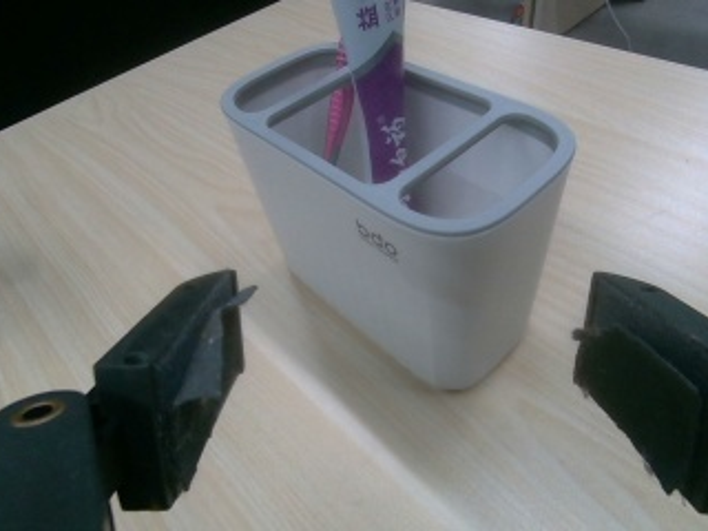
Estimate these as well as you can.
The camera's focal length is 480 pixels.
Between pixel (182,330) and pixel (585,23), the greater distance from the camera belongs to pixel (585,23).
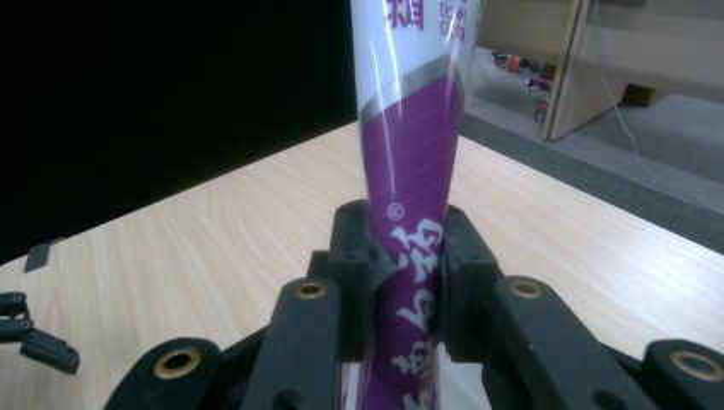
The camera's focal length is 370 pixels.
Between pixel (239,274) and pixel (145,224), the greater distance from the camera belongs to pixel (145,224).
